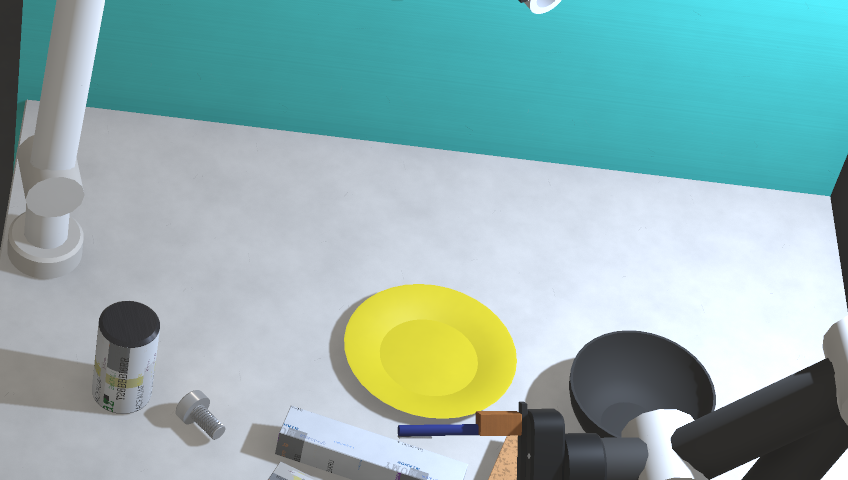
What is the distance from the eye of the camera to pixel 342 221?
293.8 centimetres

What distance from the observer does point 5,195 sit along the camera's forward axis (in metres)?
4.17

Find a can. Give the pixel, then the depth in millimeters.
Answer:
(125,357), 2610 millimeters

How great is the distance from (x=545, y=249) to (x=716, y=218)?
0.779 feet

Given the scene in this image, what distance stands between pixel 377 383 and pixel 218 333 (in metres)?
0.19

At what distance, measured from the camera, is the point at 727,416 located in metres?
2.39

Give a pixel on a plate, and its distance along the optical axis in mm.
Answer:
(430, 351), 2815 mm

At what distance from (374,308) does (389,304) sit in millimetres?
20

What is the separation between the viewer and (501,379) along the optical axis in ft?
9.15

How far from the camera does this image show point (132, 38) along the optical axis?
2916 millimetres

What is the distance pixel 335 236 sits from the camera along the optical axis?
2.92 meters

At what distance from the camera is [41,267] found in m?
2.78

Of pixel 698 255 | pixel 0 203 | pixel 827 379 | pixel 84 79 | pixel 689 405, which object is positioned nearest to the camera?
pixel 827 379

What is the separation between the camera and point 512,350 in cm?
281.9

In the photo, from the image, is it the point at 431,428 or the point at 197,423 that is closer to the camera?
the point at 431,428

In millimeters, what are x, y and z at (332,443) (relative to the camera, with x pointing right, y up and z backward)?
(-100, -222, -2654)

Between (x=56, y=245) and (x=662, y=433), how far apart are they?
774 millimetres

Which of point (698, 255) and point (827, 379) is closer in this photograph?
point (827, 379)

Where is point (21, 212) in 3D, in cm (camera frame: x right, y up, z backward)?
(-47.3, 3.2, -286.3)
